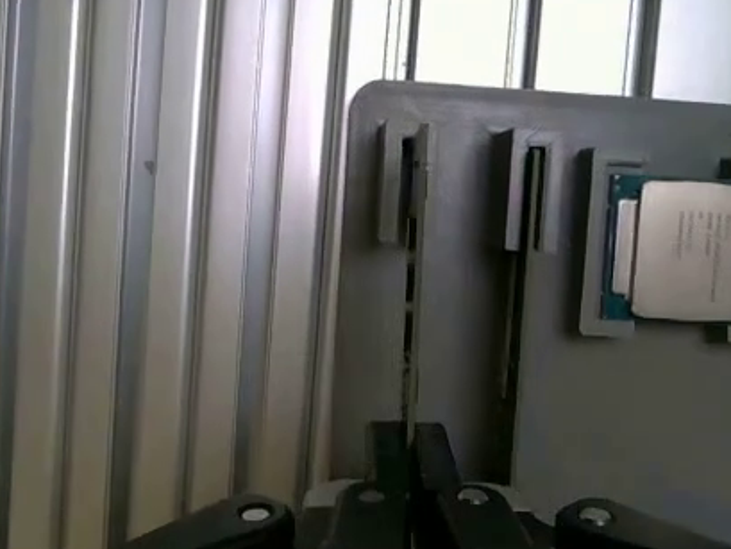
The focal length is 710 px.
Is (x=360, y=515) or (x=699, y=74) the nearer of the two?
(x=360, y=515)

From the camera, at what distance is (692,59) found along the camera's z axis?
23.0cm

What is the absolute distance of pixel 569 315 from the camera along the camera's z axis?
226 millimetres

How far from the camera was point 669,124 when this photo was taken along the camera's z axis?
0.733 feet

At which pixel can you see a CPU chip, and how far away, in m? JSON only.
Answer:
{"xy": [690, 251], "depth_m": 0.213}

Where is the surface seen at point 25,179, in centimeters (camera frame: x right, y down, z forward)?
(-10.9, -3.0, 22.0)

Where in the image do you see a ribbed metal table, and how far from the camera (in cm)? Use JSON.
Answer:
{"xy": [47, 251], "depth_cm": 22.1}

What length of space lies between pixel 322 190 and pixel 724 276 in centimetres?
12.6

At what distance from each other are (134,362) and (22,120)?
8.5 cm

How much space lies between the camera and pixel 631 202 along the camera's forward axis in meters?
0.211

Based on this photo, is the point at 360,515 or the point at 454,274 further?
the point at 454,274

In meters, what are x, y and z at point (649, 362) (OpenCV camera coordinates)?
(0.091, 0.028, 0.230)

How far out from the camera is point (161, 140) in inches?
8.71

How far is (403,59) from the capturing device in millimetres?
225

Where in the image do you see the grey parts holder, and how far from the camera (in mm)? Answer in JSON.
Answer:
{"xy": [492, 338], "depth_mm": 225}

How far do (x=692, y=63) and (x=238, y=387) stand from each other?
18.3 cm

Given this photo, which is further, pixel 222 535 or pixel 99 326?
pixel 99 326

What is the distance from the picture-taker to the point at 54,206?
0.220 metres

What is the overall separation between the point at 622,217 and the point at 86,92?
17.1 cm

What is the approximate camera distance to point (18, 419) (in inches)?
8.82
